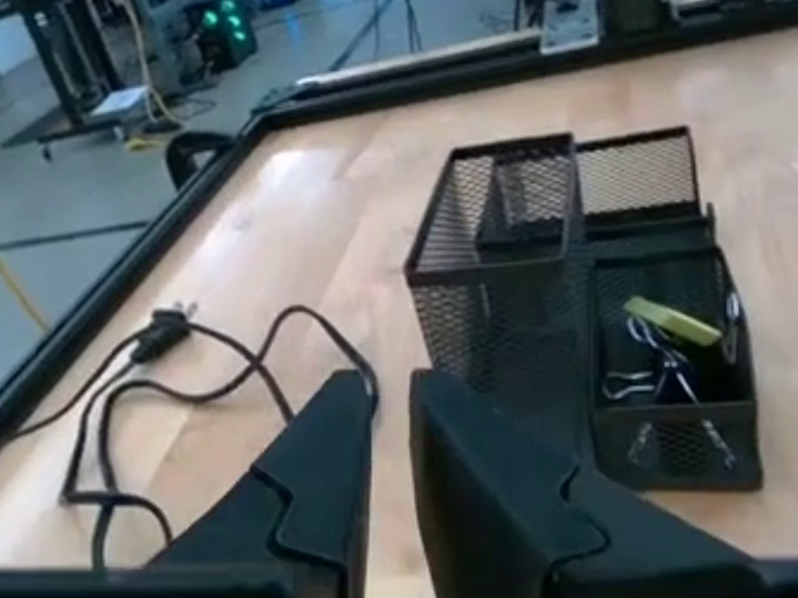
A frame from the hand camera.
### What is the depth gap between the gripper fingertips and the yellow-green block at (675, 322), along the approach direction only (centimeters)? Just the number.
17

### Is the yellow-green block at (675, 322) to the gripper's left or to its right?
right

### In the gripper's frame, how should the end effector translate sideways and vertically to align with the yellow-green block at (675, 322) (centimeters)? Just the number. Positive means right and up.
[13, -7]

